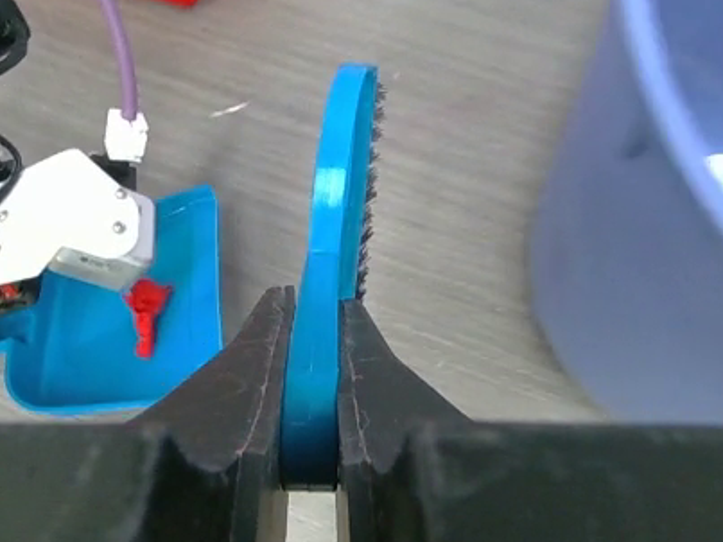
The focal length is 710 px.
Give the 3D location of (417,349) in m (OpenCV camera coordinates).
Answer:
(0.032, 0.045, 0.413)

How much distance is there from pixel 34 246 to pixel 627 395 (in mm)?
269

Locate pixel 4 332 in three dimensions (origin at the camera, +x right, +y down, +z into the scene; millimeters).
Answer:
(-192, 33, 368)

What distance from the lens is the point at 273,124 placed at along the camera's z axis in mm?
455

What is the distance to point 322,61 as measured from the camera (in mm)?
466

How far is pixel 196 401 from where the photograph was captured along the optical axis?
8.9 cm

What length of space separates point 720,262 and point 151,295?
271 millimetres

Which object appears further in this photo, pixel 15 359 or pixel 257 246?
pixel 257 246

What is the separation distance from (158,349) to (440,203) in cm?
19.0

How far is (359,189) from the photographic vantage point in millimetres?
171

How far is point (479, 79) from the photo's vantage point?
458 mm

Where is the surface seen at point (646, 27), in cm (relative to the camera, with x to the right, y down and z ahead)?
(7.3, -6.3, 18.0)

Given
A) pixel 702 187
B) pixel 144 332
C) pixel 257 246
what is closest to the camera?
pixel 702 187

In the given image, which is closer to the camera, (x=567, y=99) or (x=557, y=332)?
(x=557, y=332)

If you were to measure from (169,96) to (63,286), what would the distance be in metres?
0.150

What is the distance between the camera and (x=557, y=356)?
1.339ft

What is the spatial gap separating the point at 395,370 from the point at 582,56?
41.4 cm

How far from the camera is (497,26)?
18.43 inches

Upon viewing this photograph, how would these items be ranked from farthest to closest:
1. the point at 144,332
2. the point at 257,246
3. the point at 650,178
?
the point at 257,246 → the point at 144,332 → the point at 650,178

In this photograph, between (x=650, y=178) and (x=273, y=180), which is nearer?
(x=650, y=178)

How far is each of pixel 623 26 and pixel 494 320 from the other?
0.248m

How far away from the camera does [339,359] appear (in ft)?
0.356

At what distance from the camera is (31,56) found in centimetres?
47.7
